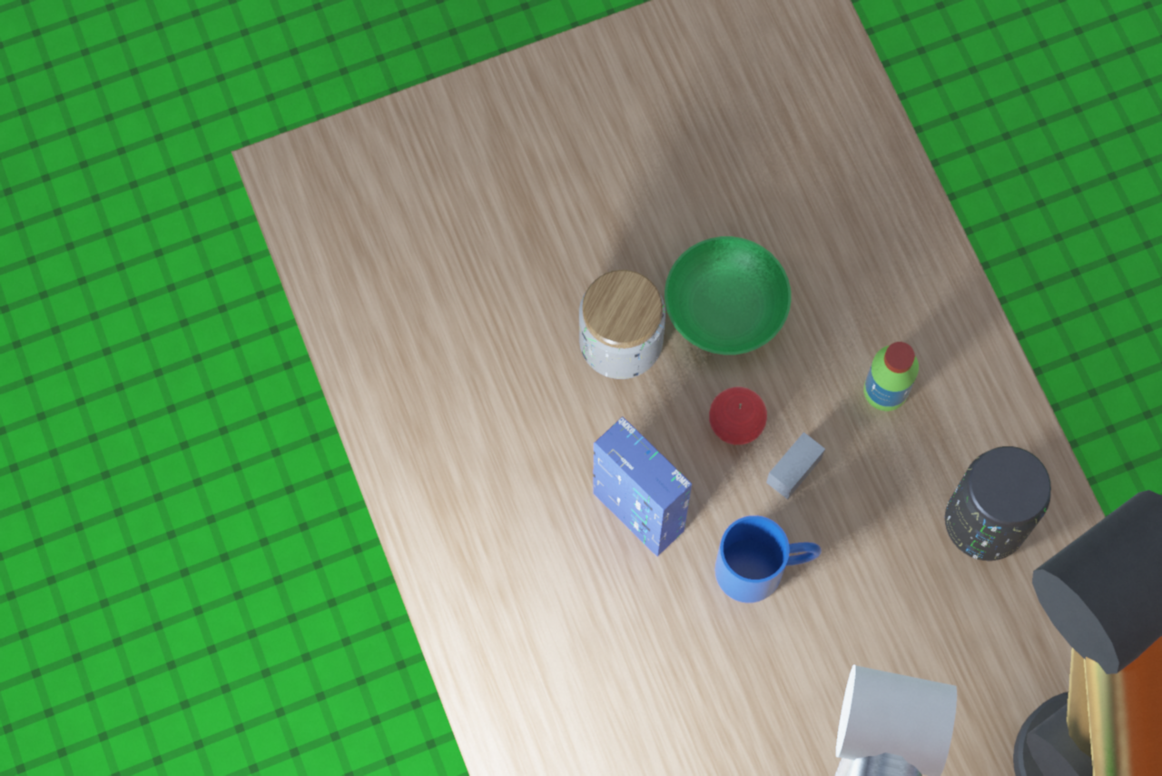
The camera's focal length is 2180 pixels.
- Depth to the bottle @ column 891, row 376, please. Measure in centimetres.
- about 224 cm
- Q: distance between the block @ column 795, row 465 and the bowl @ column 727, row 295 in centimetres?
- about 21 cm
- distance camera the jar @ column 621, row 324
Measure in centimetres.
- about 224 cm
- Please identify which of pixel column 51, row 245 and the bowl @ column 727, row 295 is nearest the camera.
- the bowl @ column 727, row 295
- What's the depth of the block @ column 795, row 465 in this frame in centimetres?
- about 226 cm
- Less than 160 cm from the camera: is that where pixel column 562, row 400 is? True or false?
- false
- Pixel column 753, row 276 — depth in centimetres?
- about 236 cm
